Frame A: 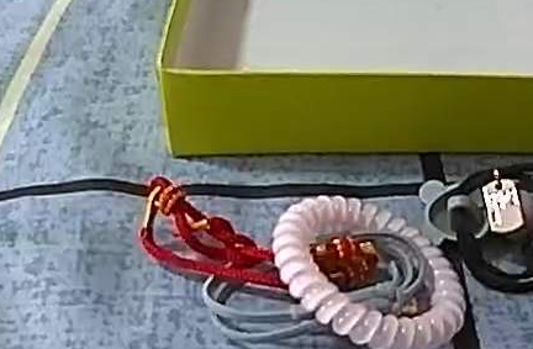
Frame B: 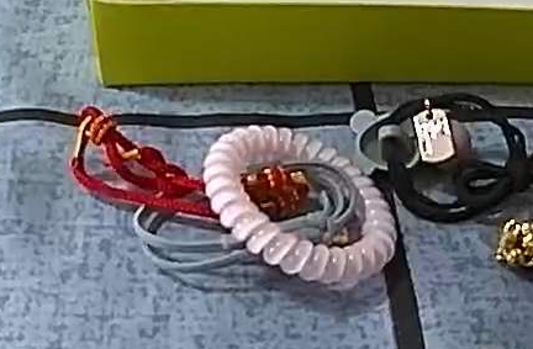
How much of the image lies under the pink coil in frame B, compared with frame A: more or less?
More.
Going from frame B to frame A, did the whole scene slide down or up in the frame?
Down.
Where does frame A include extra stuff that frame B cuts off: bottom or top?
Top.
